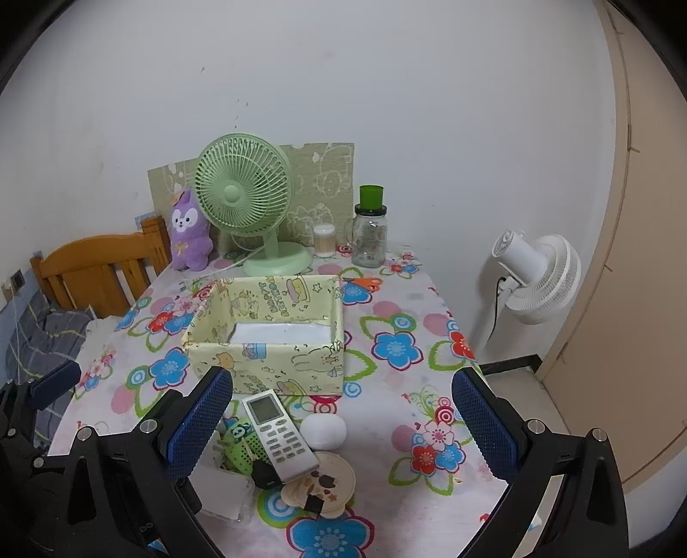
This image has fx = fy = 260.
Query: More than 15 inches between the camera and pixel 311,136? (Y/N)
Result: Y
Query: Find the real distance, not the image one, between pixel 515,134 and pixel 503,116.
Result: ~6.7 centimetres
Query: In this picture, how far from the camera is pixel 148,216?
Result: ~63.1 centimetres
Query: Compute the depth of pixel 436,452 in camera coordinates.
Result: ~25.6 centimetres
